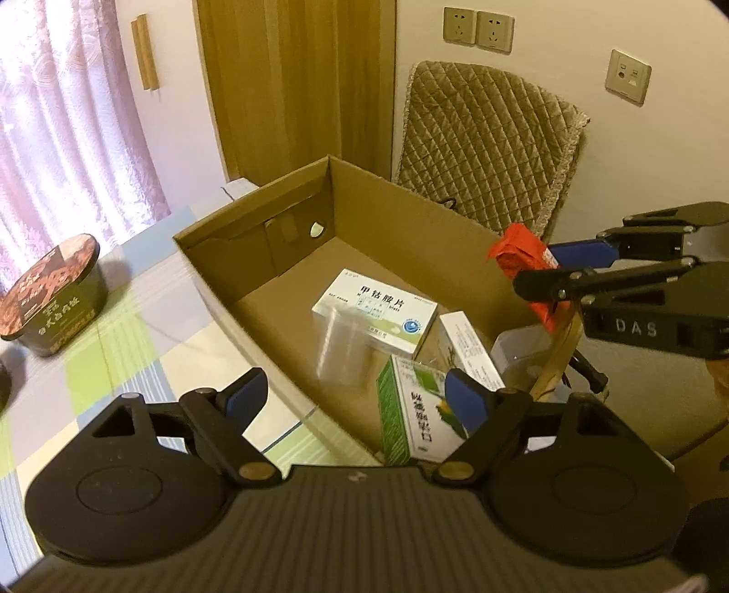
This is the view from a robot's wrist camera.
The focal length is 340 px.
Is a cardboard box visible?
yes

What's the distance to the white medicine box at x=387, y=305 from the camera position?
Maybe 36.0 cm.

